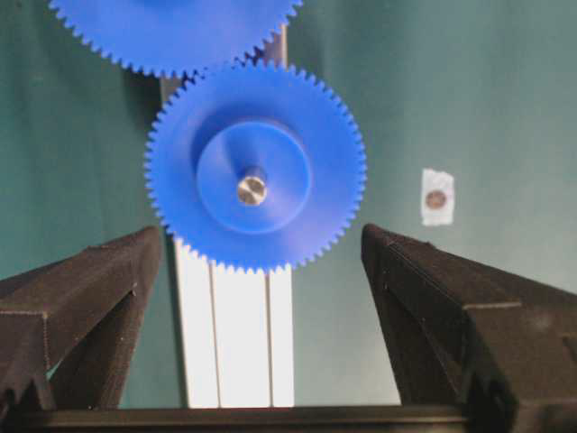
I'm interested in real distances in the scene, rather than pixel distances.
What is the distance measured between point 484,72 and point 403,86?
43mm

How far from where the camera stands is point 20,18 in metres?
0.297

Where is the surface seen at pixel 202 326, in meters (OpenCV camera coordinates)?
(-0.043, 0.064, 0.326)

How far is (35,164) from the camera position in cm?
32.2

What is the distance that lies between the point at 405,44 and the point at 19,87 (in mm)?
207

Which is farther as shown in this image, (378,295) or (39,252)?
(39,252)

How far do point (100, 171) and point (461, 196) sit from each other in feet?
0.668

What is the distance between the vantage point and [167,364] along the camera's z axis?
362mm

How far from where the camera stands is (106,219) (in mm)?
332

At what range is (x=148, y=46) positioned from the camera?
25.9cm

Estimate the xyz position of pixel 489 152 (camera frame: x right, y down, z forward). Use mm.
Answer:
(117, -33, 315)

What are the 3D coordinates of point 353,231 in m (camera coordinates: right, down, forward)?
(0.044, 0.011, 0.331)

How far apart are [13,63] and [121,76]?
0.058 m

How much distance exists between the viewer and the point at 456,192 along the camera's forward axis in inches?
12.72

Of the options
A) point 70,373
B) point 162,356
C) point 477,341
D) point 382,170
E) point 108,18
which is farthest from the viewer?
point 162,356

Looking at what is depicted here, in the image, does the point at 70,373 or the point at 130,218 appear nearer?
the point at 70,373

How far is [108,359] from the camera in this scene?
5.16 inches

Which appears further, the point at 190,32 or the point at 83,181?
the point at 83,181

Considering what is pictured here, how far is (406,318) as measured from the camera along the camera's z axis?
0.137 metres

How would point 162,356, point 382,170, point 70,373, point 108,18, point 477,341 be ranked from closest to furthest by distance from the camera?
point 477,341 < point 70,373 < point 108,18 < point 382,170 < point 162,356

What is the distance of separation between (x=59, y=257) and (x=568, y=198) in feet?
0.973

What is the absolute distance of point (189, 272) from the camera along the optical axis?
0.315m

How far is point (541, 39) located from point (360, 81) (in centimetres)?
9.5
